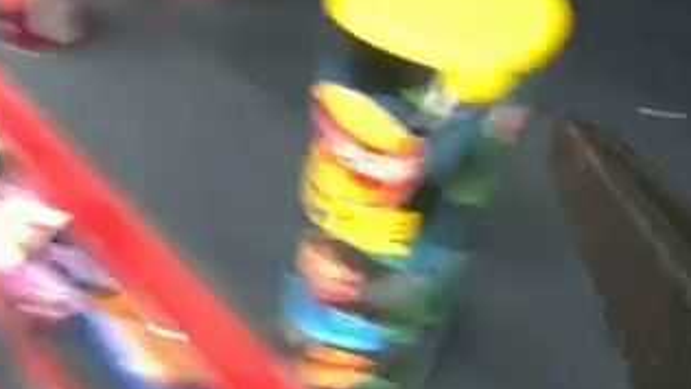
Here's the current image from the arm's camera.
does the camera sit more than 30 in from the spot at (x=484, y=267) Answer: no
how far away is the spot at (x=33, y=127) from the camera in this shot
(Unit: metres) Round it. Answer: approximately 0.44 m
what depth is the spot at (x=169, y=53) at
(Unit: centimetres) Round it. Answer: approximately 52 cm
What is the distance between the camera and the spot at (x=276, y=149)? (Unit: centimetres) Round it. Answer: approximately 47 cm
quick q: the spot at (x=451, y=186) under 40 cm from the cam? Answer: yes
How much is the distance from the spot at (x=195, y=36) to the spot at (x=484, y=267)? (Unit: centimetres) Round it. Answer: approximately 28 cm
